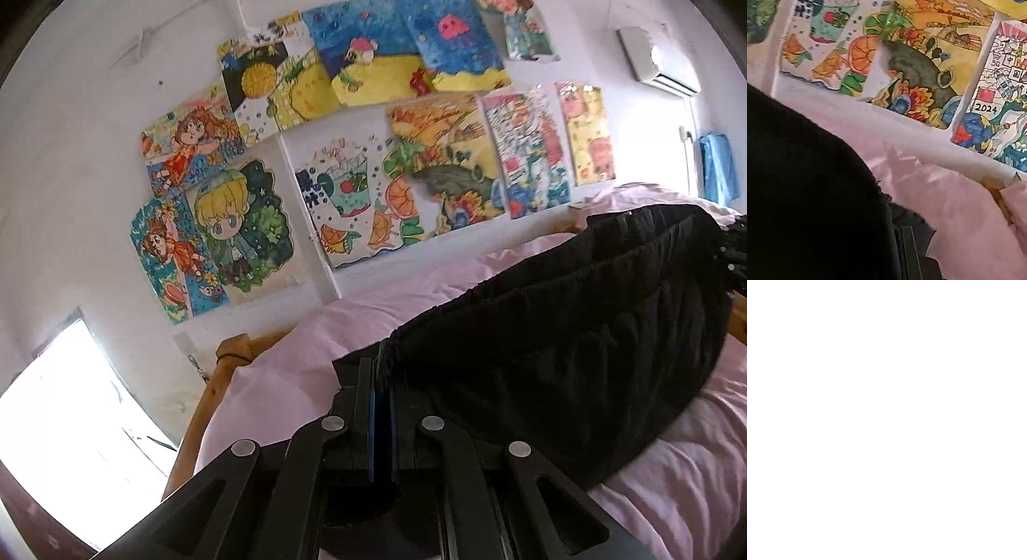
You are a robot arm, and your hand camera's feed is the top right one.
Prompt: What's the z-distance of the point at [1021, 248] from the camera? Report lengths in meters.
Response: ~0.466 m

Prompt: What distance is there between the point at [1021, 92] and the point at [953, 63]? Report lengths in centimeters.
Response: ~20.6 cm

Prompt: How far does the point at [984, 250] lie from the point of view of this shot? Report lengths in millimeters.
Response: ~436 mm

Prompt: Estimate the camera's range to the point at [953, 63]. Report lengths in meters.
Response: ~0.684 m

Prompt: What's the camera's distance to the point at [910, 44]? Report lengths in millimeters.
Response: ~683 mm

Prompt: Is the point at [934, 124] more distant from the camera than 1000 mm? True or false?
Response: false

